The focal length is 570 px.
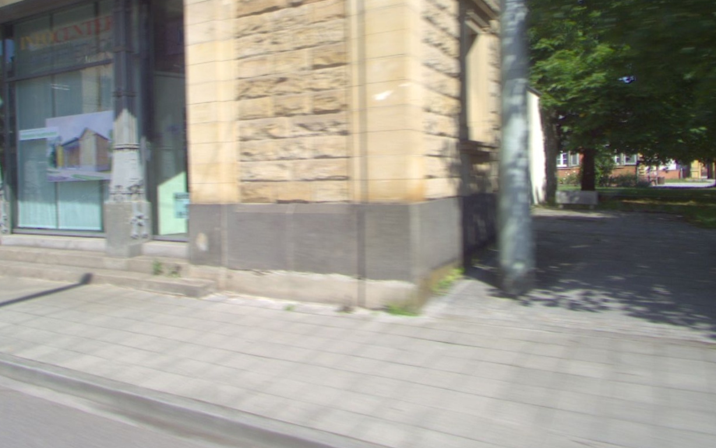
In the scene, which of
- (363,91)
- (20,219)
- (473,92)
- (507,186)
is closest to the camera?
(363,91)

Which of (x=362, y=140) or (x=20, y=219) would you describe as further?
(x=20, y=219)

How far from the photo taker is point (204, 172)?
22.8ft

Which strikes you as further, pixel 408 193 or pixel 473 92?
pixel 408 193

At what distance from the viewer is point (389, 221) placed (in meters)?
6.69

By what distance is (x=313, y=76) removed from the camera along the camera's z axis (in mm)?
6121

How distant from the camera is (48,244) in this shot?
342 inches

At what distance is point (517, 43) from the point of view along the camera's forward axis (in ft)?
20.1

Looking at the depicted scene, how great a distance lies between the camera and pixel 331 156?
6.05 m

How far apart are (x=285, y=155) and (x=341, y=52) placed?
127 cm

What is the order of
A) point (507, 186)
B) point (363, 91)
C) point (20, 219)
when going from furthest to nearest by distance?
point (507, 186)
point (20, 219)
point (363, 91)

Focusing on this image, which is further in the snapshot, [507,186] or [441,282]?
[507,186]

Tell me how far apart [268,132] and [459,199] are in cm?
230

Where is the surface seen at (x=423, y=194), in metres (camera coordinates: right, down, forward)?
(0.86, -0.38, 7.78)

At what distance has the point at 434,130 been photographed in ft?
28.7

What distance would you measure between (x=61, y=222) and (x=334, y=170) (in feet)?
18.8

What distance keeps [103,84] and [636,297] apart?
23.5 ft

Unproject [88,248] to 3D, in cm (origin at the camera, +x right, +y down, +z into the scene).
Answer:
(-386, 35, 790)

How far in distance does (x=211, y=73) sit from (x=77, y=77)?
3.50m

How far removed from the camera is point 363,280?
5.98 metres

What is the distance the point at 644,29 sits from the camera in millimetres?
5700

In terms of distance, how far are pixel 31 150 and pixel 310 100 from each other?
585 cm

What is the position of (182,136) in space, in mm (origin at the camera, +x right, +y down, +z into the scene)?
(-2197, -1044, 6933)
